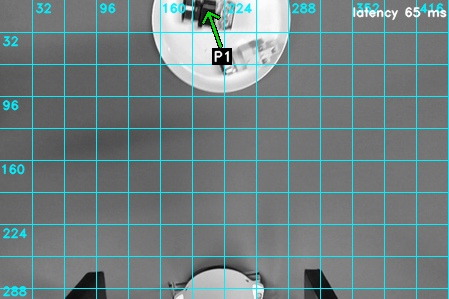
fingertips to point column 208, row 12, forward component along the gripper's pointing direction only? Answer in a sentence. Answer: It's 29.4 cm.
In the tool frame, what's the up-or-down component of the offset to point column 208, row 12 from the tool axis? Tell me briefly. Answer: Looks like 20.8 cm up.
